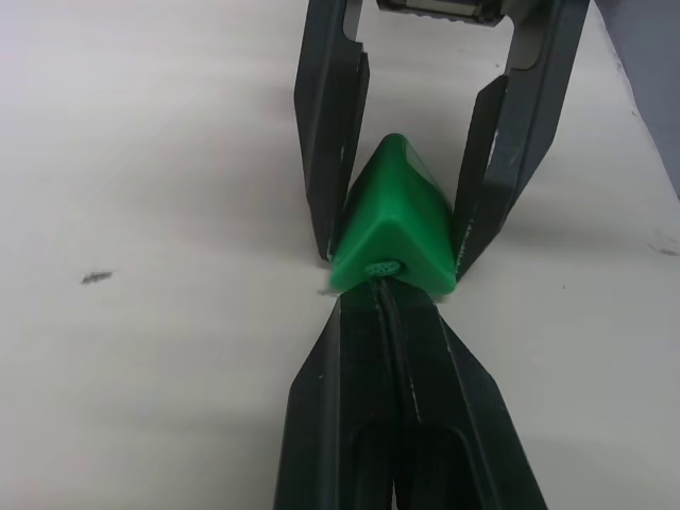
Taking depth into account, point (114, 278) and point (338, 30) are 8 centimetres apart.
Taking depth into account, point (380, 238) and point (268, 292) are 3 centimetres apart.
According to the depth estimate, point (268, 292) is 10 centimetres from the camera.
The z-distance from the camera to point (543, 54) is 9 centimetres.
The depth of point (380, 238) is 9 centimetres.
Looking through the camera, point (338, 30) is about 9 centimetres away.
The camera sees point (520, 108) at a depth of 9 centimetres.
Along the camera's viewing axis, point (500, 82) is 9 centimetres out.
